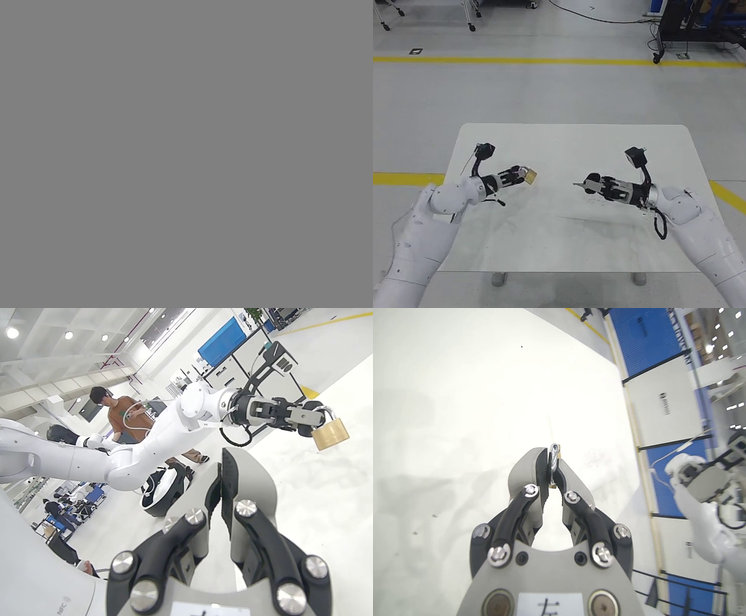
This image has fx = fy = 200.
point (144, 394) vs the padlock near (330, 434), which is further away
point (144, 394)
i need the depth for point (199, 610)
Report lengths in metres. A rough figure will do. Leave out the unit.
0.06
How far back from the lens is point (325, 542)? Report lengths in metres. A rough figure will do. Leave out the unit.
0.26
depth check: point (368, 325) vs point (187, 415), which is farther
point (368, 325)
